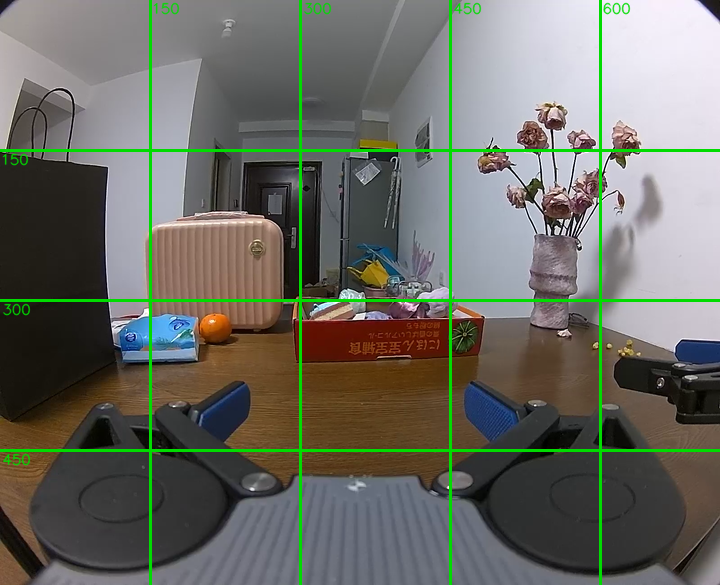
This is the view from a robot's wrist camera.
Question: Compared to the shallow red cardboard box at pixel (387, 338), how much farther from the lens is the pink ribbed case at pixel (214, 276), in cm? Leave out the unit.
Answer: 10.4

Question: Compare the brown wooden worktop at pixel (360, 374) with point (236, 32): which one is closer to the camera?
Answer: brown wooden worktop at pixel (360, 374)

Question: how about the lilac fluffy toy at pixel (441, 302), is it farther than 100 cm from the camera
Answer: Nope.

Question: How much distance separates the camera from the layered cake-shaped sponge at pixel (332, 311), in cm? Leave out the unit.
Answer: 56.5

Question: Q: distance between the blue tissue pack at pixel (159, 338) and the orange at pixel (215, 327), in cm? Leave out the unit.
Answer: 13.3

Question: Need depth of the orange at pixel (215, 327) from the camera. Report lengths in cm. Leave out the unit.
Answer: 58.4

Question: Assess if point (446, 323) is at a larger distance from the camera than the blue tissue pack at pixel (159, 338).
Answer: Yep.

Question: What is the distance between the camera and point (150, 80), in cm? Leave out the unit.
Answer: 220.3

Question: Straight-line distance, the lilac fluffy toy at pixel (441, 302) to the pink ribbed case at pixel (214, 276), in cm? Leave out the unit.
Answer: 44.4

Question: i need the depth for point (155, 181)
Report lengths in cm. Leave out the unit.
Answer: 241.3

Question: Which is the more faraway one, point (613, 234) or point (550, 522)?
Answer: point (613, 234)

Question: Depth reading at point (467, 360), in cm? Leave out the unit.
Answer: 54.8

